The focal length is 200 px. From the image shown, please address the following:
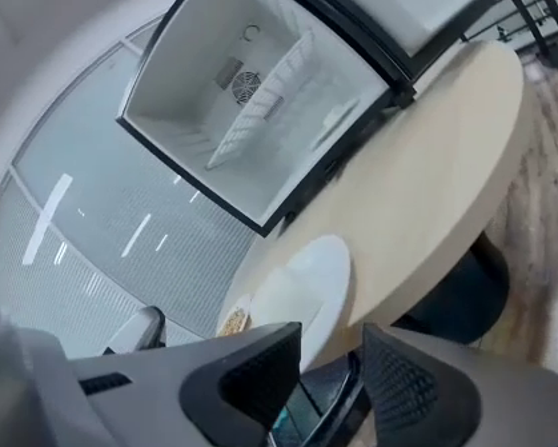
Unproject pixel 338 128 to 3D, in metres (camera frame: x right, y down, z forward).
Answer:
(0.105, -0.179, 0.346)

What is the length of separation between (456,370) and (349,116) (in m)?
0.39

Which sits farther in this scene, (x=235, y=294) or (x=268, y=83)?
(x=235, y=294)

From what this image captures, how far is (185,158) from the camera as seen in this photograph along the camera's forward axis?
17.59 inches

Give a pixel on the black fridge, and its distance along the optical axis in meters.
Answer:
[265,88], 0.378 meters

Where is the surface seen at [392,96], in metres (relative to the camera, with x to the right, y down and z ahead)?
(0.187, -0.229, 0.284)

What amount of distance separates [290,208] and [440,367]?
398mm

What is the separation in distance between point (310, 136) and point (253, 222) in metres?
0.29

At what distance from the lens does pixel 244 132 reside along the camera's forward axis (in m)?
0.49

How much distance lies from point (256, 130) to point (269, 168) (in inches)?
4.67

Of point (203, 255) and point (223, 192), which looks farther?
point (203, 255)

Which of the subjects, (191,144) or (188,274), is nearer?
(191,144)

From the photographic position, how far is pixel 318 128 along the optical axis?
524mm

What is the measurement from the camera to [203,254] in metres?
1.12

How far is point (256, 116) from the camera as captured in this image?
47.7 centimetres

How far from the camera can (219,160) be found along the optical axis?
47.9 centimetres

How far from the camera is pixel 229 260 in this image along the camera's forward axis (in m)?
1.15

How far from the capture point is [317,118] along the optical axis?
1.676 feet
